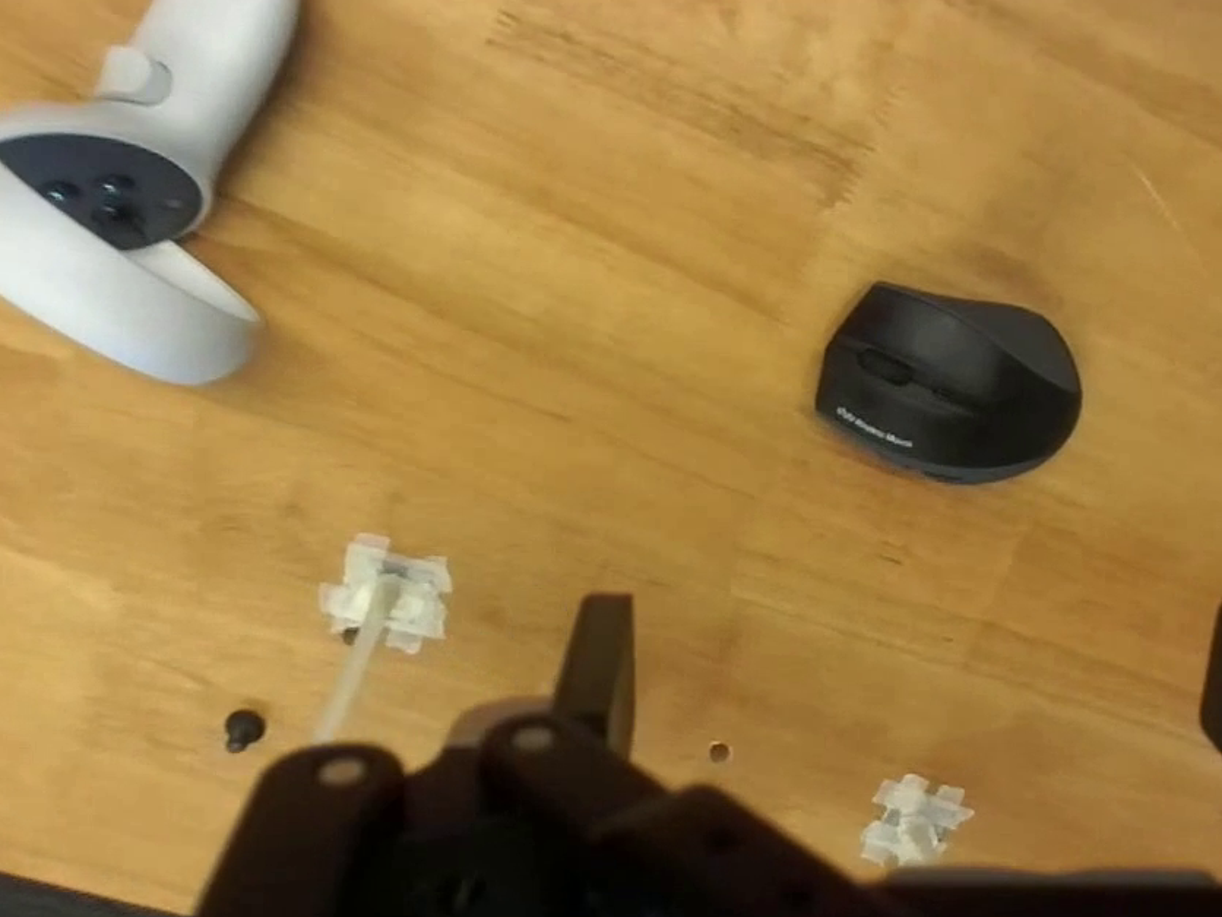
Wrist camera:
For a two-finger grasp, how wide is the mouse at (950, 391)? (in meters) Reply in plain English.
The estimated width of the mouse at (950, 391) is 0.066 meters.
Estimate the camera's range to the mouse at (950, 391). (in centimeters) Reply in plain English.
The distance between the lens and the mouse at (950, 391) is 38.4 centimeters.
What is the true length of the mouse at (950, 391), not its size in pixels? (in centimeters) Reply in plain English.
The span of the mouse at (950, 391) along its longest direction is 9.7 centimeters.
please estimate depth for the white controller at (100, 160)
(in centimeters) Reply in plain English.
From the viewpoint of this photo, the white controller at (100, 160) is 31.8 centimeters away.
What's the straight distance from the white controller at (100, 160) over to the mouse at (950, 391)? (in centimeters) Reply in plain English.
As the crow flies, the white controller at (100, 160) to the mouse at (950, 391) is 28.2 centimeters.
